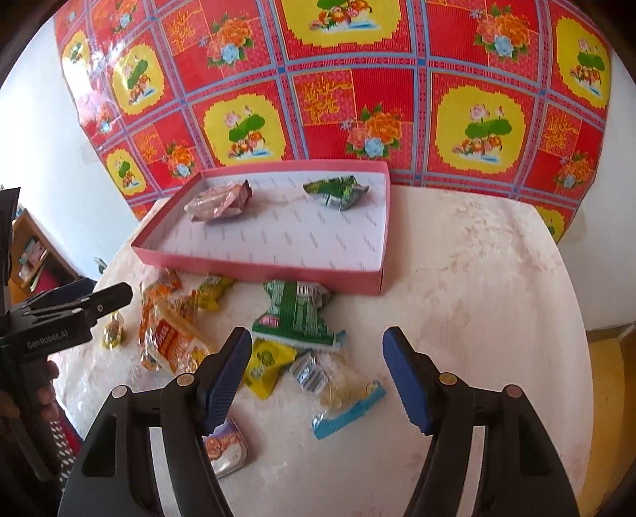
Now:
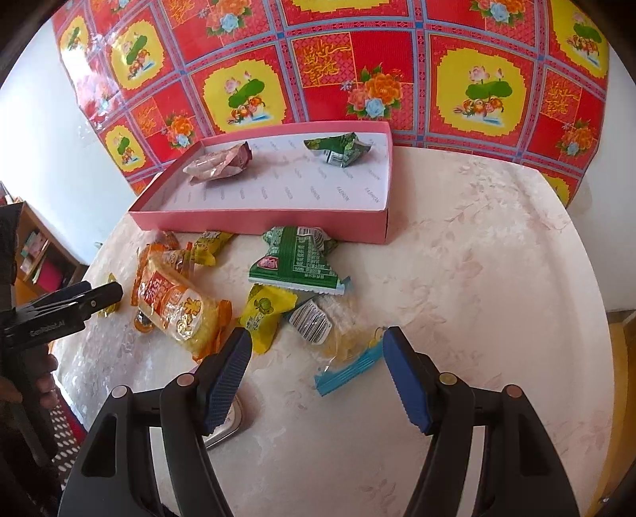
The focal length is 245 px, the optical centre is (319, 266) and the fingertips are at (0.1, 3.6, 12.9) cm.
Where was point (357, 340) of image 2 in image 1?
[350, 392]
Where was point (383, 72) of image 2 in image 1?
[383, 111]
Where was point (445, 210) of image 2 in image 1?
[439, 257]
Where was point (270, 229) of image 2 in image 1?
[270, 281]
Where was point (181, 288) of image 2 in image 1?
[188, 337]
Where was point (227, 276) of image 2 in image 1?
[229, 322]
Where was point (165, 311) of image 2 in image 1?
[174, 357]
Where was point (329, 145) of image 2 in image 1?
[328, 189]
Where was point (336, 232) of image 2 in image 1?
[333, 286]
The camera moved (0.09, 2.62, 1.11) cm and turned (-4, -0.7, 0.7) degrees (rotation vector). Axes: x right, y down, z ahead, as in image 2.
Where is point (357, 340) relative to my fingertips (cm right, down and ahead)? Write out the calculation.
In image 1: (350, 392)
Lens distortion: too large to triangulate
Depth: about 11.9 cm
Right of the camera = (x - centre x) * depth / focal length = (357 - 319) * 11.9 / 245 = 1.8 cm
Down from the camera = (y - centre y) * depth / focal length = (340 - 266) * 11.9 / 245 = 3.6 cm
From the fingertips = (right, down, depth) - fingertips = (1.8, 3.6, 11.9) - (0.1, 3.6, 12.9) = (1.7, 0.0, -1.0) cm
Between the fingers? yes
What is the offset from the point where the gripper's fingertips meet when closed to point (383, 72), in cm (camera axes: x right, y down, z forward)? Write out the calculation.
In image 1: (383, 111)
Lens distortion: too large to triangulate
Depth: about 19.4 cm
Right of the camera: about 6.9 cm
Down from the camera: about -20.9 cm
From the fingertips = (right, down, depth) - fingertips = (6.9, -20.9, 19.4) - (0.1, 3.6, 12.9) = (6.8, -24.5, 6.5) cm
Between the fingers? no
